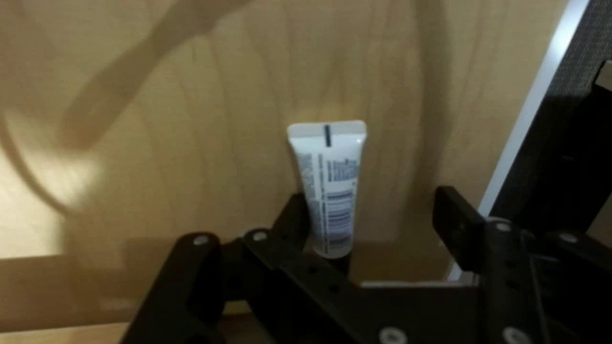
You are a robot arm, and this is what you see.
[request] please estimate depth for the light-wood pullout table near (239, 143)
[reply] About 14.1 cm.
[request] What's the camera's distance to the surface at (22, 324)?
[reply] About 19.2 cm.
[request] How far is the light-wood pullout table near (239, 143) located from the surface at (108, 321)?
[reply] About 14.1 cm.
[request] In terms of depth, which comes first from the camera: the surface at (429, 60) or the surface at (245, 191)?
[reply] The surface at (429, 60).
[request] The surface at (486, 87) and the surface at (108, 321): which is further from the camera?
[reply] The surface at (108, 321).
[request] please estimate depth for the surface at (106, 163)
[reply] About 14.0 cm.
